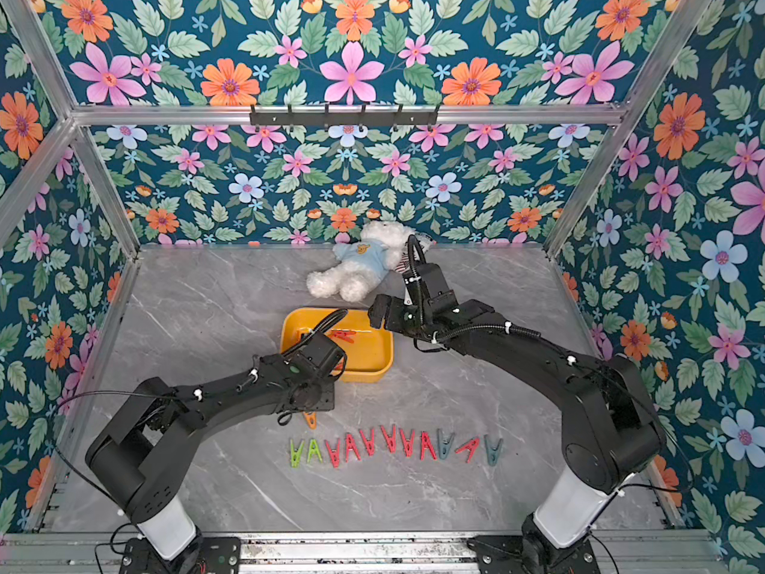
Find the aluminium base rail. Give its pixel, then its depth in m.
(17, 564), 0.766 m
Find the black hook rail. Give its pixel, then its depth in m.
(291, 119), 0.936 m
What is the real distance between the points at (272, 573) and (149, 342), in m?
0.558
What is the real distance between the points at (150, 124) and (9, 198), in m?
0.343
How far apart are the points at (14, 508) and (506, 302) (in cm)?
113.6
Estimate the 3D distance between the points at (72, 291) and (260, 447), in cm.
55.9
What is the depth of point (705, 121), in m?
0.779
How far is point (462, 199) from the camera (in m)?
1.147
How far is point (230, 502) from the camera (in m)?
0.819
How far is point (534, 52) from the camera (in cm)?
86.1
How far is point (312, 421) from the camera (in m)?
0.901
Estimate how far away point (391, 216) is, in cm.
119.5
